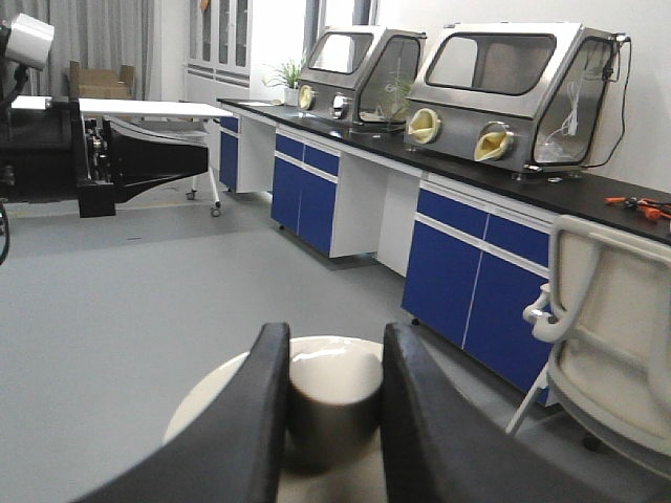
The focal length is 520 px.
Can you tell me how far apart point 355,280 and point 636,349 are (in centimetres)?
184.5

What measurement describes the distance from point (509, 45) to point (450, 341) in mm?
1306

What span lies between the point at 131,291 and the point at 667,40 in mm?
2505

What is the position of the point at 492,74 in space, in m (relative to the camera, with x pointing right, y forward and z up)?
(0.731, 2.406, 0.742)

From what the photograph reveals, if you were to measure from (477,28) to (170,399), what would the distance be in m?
1.933

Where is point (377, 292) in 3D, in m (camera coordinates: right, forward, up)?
(0.229, 2.702, -0.304)

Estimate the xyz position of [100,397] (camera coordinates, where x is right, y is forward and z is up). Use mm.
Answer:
(-768, 1715, -535)

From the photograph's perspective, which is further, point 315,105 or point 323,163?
point 315,105

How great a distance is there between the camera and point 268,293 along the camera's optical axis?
2.584m

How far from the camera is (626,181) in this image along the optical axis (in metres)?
2.175

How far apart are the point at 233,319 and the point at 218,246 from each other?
943mm

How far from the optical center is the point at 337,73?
9.798 feet

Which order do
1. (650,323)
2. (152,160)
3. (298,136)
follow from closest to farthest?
(152,160) → (650,323) → (298,136)

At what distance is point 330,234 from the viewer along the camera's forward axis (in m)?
2.870

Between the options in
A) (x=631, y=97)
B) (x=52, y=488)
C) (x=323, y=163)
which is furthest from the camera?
(x=323, y=163)

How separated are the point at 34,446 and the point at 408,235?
193.9 centimetres

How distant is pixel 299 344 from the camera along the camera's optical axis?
4.82 inches

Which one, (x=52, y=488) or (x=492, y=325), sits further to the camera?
(x=492, y=325)

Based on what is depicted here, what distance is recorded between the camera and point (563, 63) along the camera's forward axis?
6.192 ft

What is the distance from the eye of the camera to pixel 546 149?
2003 millimetres

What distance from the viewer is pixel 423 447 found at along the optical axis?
0.258ft

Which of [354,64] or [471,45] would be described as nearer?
[471,45]

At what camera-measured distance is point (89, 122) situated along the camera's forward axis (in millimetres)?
366
